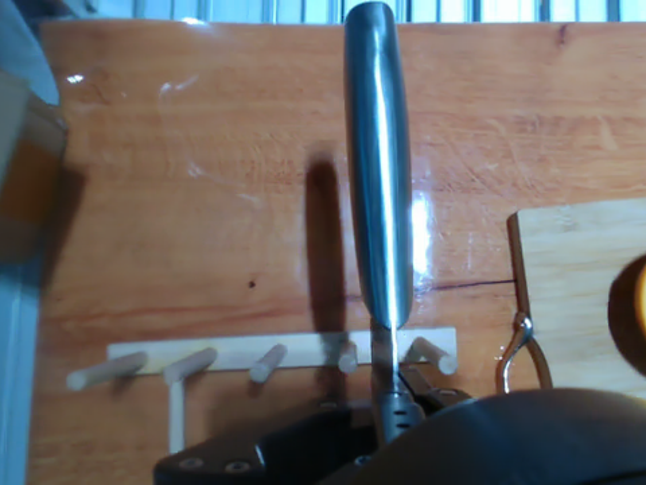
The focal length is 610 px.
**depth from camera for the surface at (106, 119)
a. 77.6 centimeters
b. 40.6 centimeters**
b. 40.6 centimeters

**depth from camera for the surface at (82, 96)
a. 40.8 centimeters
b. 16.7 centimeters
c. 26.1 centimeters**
a. 40.8 centimeters

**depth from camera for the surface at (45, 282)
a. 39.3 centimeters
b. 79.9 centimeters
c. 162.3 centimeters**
a. 39.3 centimeters

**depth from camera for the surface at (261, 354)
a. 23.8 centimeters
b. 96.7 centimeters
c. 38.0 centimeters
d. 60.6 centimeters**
c. 38.0 centimeters

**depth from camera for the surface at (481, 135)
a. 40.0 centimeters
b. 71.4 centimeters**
a. 40.0 centimeters

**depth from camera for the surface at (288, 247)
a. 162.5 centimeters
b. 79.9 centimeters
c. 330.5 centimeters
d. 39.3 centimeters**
d. 39.3 centimeters

